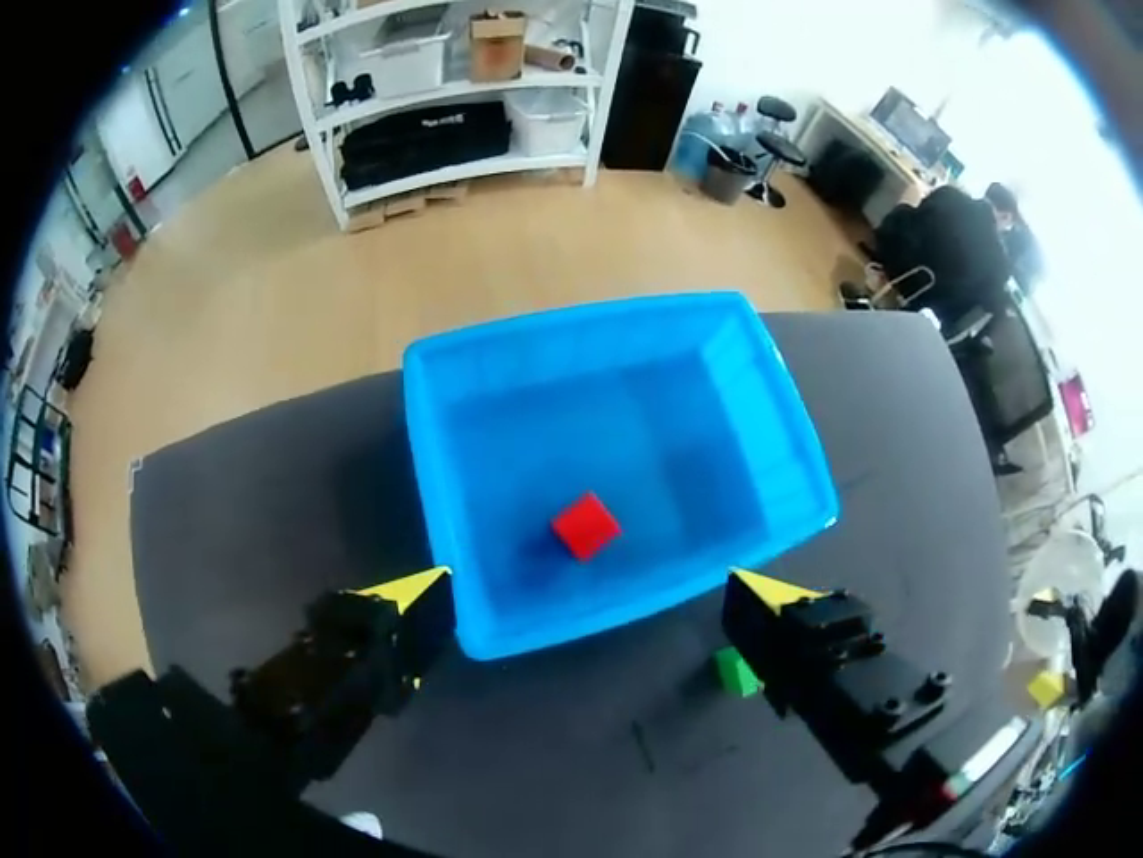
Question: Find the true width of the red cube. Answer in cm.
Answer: Around 3.2 cm

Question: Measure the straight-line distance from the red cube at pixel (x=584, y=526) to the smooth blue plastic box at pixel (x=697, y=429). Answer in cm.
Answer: Around 11.9 cm

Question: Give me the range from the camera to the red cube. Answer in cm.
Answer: Around 20.6 cm

